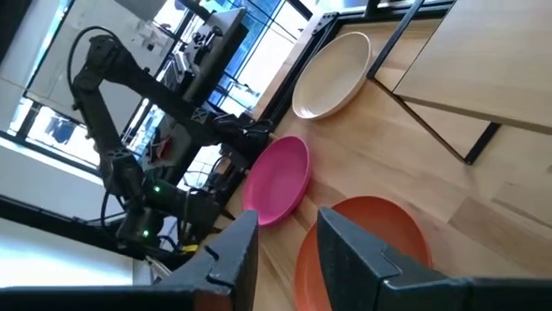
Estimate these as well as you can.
Quick one: fingertip distance to the orange plate seen at <370, 211>?
34cm.

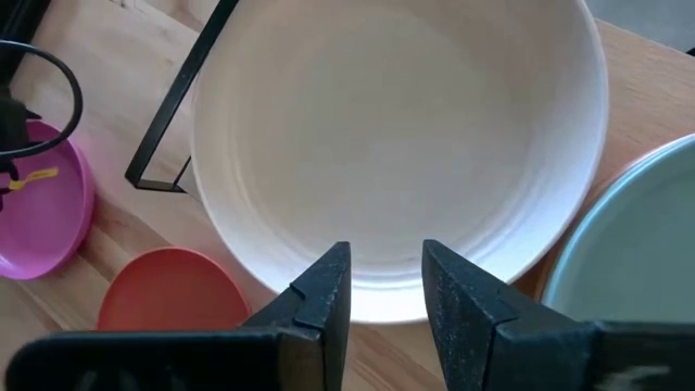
Quick one: fingertip distance to the orange plate seen at <172, 292>?
36cm.

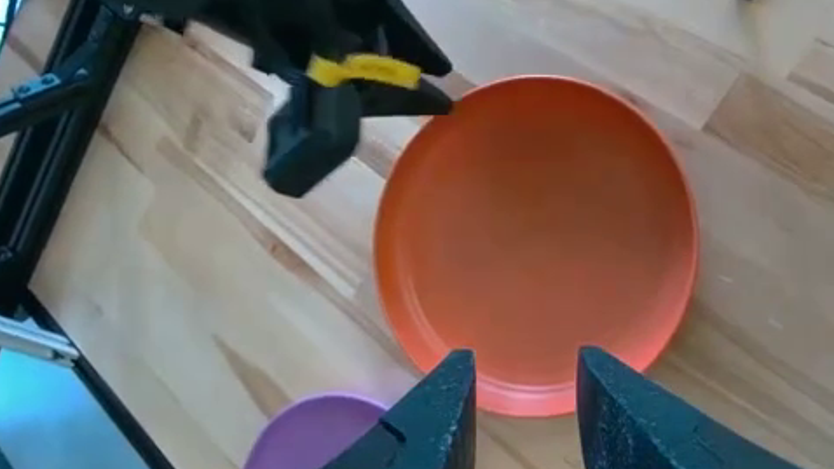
Quick one: fingertip distance to the orange plate seen at <538, 237>?
25cm.

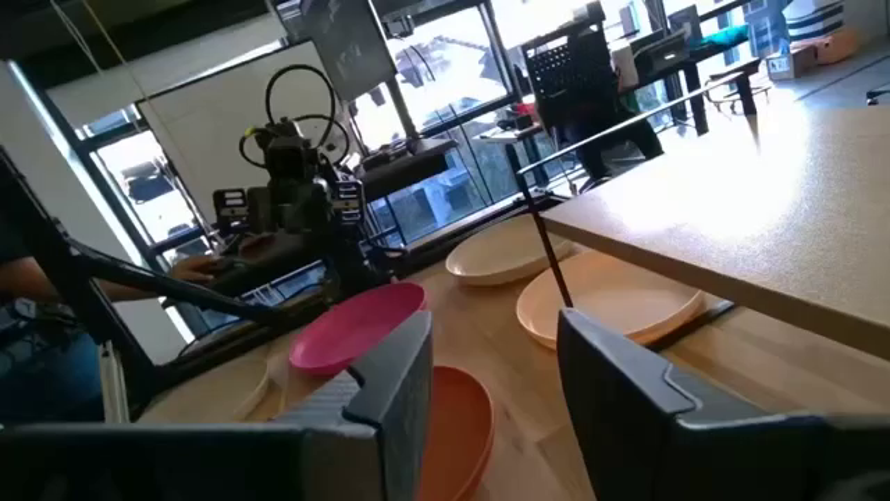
Quick one: fingertip distance to the orange plate seen at <462, 409>?
29cm.

